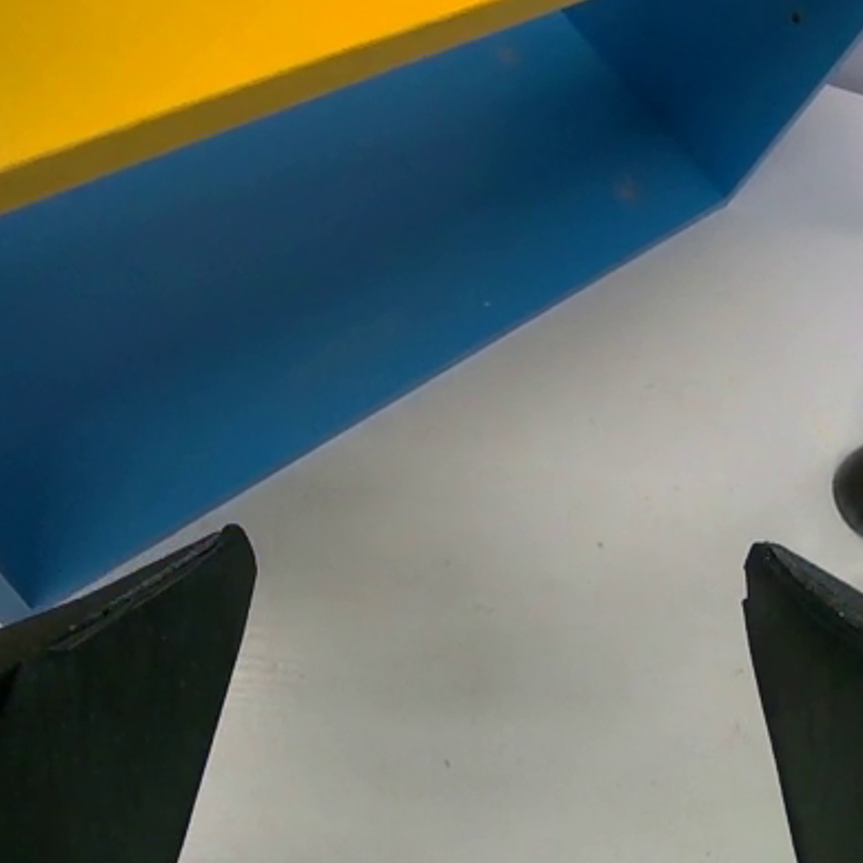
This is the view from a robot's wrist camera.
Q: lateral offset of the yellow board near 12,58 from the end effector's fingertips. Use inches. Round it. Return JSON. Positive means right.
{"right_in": -4}
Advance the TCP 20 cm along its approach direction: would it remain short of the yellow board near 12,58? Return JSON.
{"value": false}
